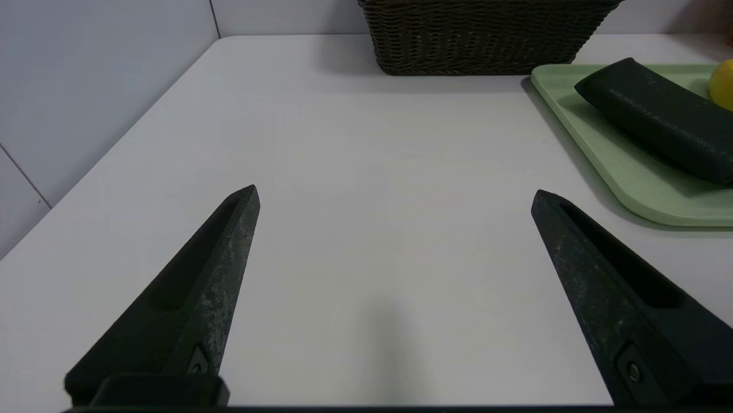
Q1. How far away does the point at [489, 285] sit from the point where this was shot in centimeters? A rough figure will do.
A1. 22 cm.

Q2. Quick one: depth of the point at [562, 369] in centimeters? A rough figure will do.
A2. 18 cm.

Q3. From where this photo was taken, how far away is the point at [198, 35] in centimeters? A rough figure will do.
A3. 52 cm.

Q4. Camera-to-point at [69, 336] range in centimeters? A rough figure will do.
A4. 20 cm.

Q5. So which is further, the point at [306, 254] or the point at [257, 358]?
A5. The point at [306, 254].

